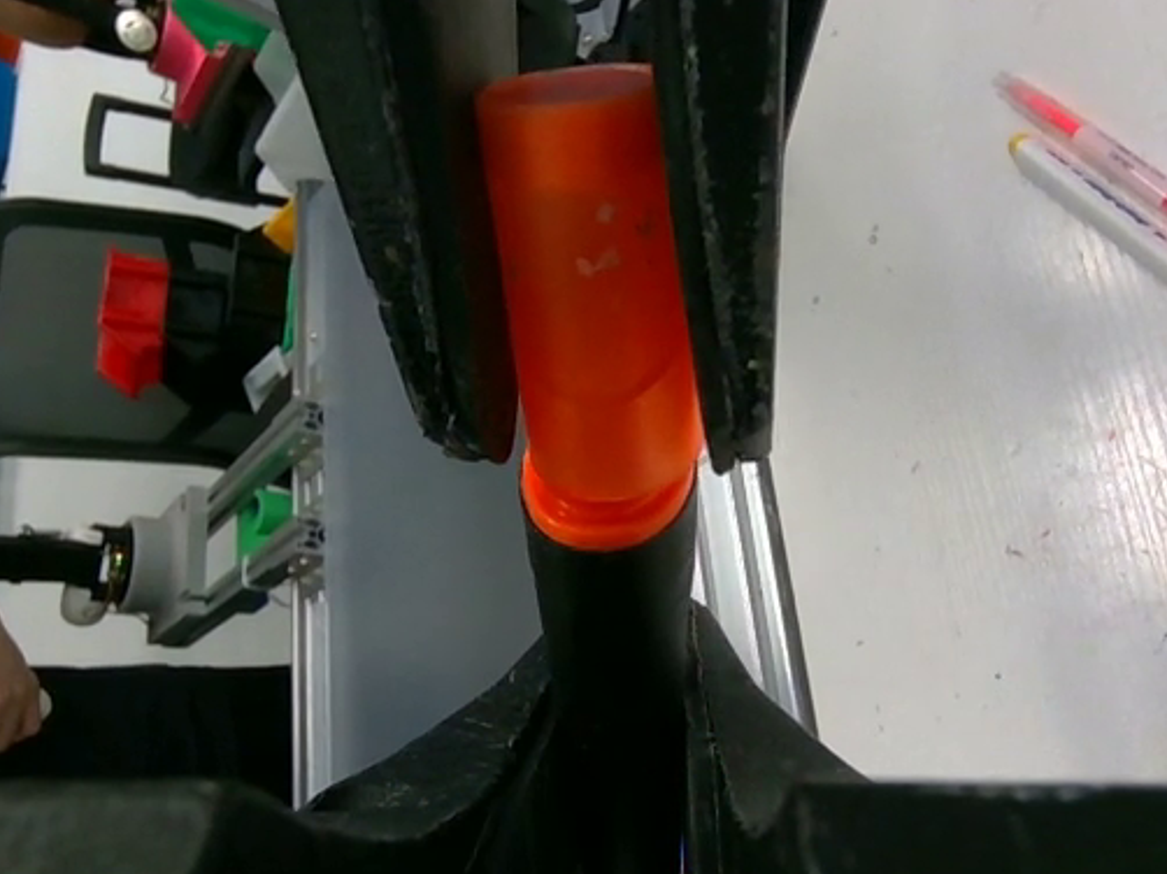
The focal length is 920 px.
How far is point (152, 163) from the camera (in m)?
1.958
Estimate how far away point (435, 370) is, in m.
0.066
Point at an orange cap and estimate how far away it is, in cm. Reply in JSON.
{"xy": [570, 140], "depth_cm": 5.9}
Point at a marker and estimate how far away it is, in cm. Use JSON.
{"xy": [1047, 163], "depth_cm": 35.9}
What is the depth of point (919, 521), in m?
0.388
